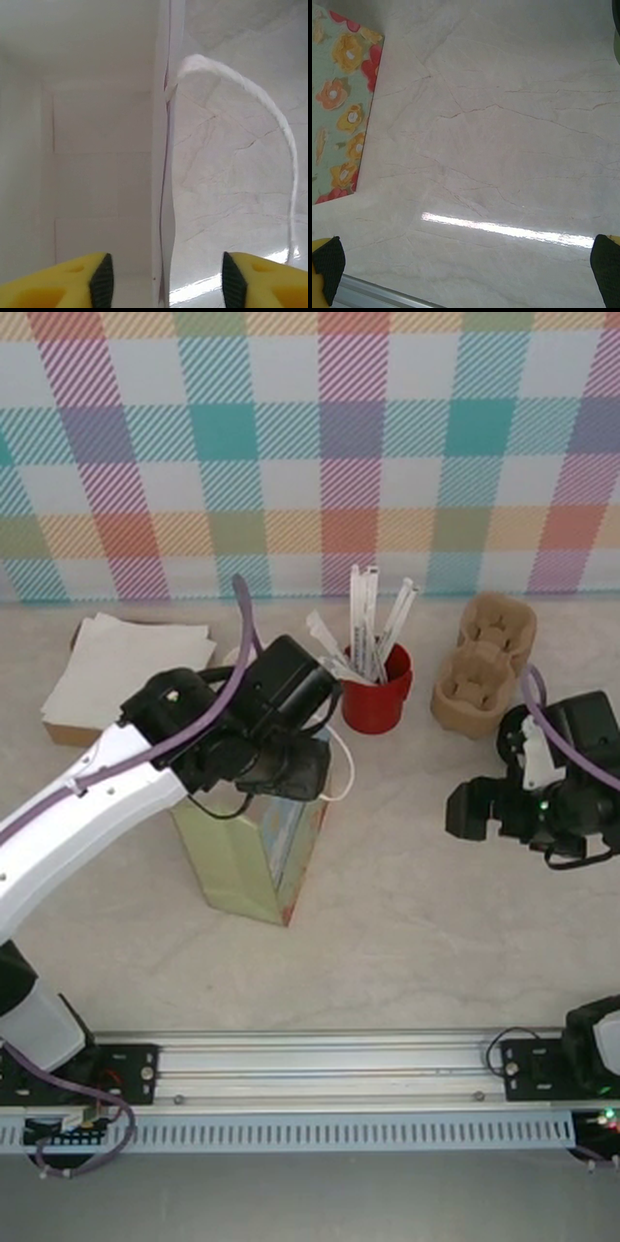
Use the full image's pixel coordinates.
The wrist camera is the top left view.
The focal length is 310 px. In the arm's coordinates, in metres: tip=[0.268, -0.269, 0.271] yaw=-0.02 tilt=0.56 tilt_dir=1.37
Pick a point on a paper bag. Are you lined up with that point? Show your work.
Paper bag: at (100, 167)
Spot straight below the gripper: (141, 206)
Error right in the picture ≈ -0.046 m
Error up in the picture ≈ 0.043 m
Picture right, in the arm's axes = (cos(yaw), sin(yaw)) = (cos(-0.02), sin(-0.02)) = (1.000, -0.020)
Picture up, in the arm's axes = (-sin(yaw), cos(yaw)) = (0.020, 1.000)
Move = error right * picture right + error up * picture up = -0.046 * (1.000, -0.020) + 0.043 * (0.020, 1.000) = (-0.045, 0.044) m
Goal = tip + move = (0.268, -0.269) + (-0.045, 0.044) = (0.223, -0.225) m
Distance to move = sqrt((-0.045)^2 + 0.044^2) = 0.063 m
Lined up (within 0.02 m)? 0.063 >= 0.02, so no
